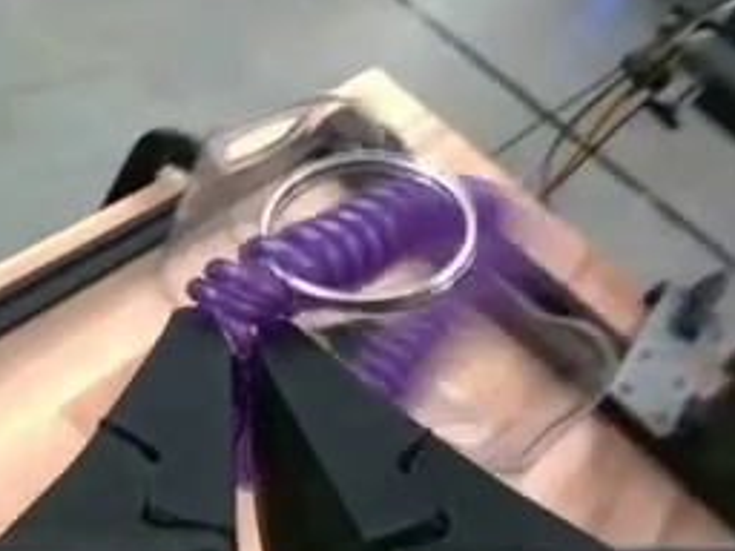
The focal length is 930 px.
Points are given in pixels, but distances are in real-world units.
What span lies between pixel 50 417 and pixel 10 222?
1.27 meters

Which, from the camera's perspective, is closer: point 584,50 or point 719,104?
point 719,104

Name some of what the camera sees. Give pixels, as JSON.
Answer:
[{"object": "purple spring keychain", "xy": [343, 253]}]

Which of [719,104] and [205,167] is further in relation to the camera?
[719,104]

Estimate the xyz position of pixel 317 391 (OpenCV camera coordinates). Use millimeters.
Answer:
(-5, 10, 86)

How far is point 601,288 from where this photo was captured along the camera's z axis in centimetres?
86.0

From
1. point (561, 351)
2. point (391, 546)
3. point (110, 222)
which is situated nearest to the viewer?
point (391, 546)

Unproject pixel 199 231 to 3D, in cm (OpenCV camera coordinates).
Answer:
(-11.8, -3.1, 64.3)

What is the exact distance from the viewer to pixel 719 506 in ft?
2.44

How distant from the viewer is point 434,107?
2709 millimetres

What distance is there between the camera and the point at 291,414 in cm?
8.2

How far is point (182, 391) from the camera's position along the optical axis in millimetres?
83

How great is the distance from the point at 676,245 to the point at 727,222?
0.33 meters

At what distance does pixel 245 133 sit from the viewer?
28.54 inches

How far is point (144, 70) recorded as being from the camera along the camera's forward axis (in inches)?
84.96

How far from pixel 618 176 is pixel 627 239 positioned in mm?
291

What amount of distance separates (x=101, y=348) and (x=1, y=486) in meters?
0.11

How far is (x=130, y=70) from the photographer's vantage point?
2.13m
